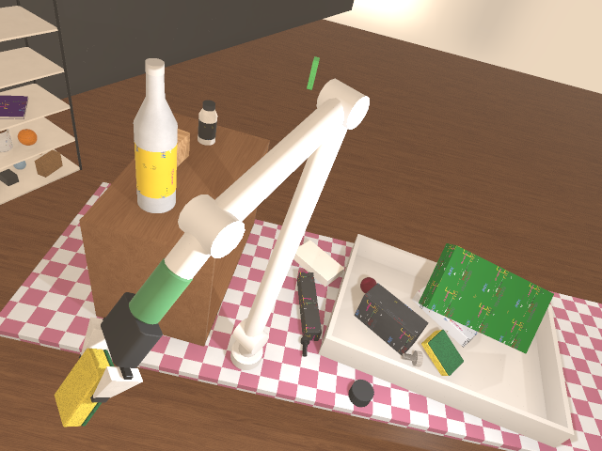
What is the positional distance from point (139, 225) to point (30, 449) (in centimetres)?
100.8

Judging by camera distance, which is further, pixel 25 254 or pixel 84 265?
pixel 25 254

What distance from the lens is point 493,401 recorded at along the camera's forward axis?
3.335 feet

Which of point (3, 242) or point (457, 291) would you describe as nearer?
point (457, 291)

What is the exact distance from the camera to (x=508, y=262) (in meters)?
2.515

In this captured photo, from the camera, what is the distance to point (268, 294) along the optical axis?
2.915 feet

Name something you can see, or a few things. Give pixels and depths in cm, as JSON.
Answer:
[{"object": "box", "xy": [308, 306], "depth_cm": 114.7}, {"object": "bottle", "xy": [155, 145], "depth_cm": 78.3}, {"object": "sponge", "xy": [82, 388], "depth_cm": 57.2}]

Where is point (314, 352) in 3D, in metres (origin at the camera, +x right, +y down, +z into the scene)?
(0.034, 0.318, 1.098)

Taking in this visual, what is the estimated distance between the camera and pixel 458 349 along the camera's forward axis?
1.196 metres

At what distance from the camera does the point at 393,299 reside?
3.776ft

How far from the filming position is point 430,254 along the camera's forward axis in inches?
95.54

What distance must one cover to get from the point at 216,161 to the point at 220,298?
0.355 meters

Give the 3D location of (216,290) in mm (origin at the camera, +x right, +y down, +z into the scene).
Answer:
(-222, 172, 1160)

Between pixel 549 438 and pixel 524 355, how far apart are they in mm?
243

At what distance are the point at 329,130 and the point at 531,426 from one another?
868 mm

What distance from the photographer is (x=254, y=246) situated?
1317 mm

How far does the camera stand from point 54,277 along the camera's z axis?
1.097 m

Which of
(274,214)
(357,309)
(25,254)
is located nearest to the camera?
(357,309)
